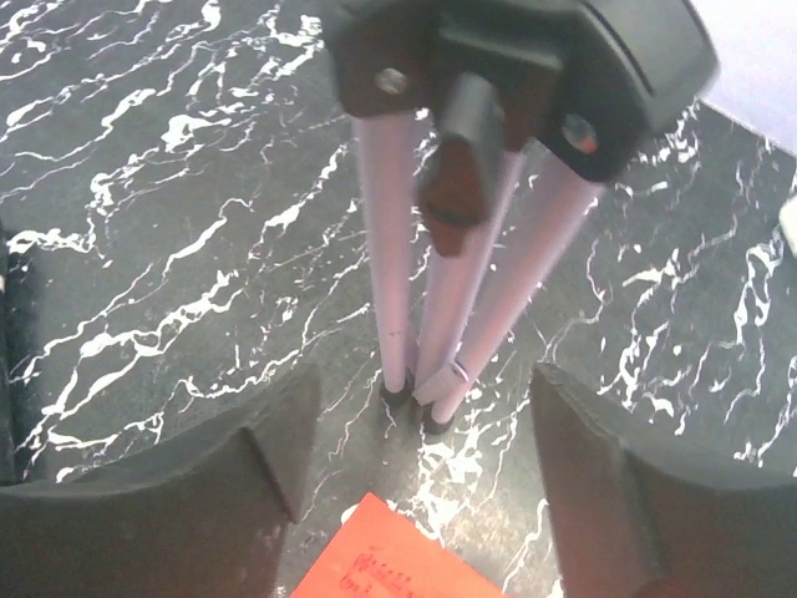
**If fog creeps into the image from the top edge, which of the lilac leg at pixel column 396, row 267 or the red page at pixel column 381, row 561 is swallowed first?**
the lilac leg

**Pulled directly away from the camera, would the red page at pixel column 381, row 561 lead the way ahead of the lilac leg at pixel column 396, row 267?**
yes

